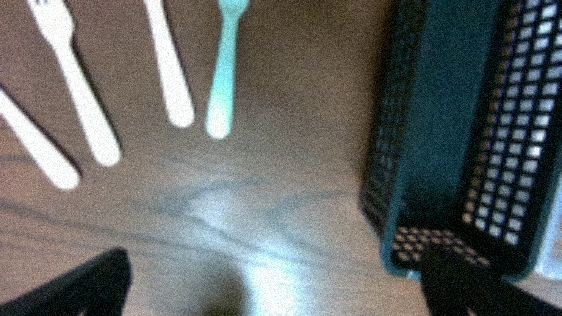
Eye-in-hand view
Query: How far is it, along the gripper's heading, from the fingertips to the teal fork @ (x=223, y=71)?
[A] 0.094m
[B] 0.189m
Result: [B] 0.189m
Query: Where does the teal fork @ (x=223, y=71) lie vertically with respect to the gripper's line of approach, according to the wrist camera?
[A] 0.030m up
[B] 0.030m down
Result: [A] 0.030m up
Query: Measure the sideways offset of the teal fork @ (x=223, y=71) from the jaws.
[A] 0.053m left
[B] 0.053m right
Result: [A] 0.053m left
